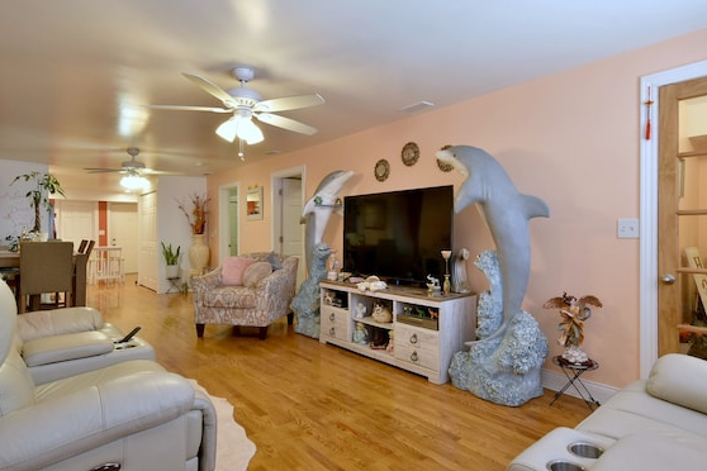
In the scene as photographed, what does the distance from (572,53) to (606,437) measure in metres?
2.25

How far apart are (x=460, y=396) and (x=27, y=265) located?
4.56 metres

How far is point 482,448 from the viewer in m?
2.19

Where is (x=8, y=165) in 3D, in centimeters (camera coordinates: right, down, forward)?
(-516, -106, 640)

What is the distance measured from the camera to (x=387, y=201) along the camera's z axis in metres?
3.90

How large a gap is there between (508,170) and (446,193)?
1.68 ft

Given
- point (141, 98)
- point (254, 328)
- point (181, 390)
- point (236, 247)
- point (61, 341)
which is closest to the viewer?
point (181, 390)

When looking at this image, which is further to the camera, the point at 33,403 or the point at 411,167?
the point at 411,167

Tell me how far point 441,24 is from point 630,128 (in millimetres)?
1389

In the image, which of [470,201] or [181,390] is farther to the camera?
[470,201]

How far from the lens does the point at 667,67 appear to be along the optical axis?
2.37m

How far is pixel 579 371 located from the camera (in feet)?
8.49

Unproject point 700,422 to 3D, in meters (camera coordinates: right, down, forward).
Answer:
(1.25, 0.68, 1.46)

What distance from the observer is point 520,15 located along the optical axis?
6.91 feet

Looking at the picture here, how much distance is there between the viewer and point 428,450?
2.19 meters

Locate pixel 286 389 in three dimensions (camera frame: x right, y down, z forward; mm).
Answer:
(-479, 1117, 3065)

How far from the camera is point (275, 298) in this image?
14.7 ft

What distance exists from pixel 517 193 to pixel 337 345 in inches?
90.3

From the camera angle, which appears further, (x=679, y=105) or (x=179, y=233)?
(x=179, y=233)

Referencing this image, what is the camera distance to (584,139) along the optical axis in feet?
8.99

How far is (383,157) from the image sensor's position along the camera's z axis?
14.1 ft

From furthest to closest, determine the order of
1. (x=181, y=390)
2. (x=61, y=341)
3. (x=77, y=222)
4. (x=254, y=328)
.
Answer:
(x=77, y=222) → (x=254, y=328) → (x=61, y=341) → (x=181, y=390)

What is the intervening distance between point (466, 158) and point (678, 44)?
4.51 ft
